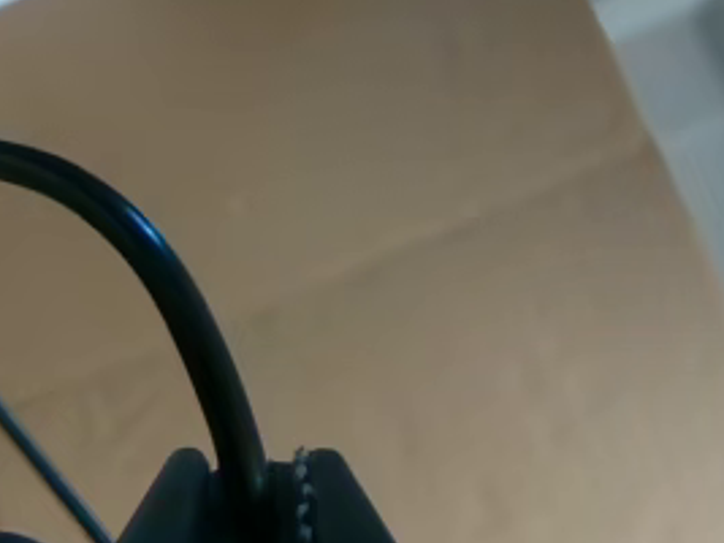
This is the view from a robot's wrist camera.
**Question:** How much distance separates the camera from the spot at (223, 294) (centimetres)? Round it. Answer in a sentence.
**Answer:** Seen from the camera, the spot at (223, 294) lies at a depth of 90 cm.

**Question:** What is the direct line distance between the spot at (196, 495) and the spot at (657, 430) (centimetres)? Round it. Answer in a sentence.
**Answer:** A straight line from the spot at (196, 495) to the spot at (657, 430) would be 87 cm long.

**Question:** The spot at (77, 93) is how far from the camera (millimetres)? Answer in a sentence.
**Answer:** The spot at (77, 93) has a depth from the camera of 891 mm.

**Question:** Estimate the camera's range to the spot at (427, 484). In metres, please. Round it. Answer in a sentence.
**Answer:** In this image, the depth of the spot at (427, 484) is roughly 0.90 m.

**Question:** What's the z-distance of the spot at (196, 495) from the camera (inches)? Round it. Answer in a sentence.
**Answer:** Measured from the camera, the spot at (196, 495) is 3 in away.

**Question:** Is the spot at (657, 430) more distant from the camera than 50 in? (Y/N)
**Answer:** N

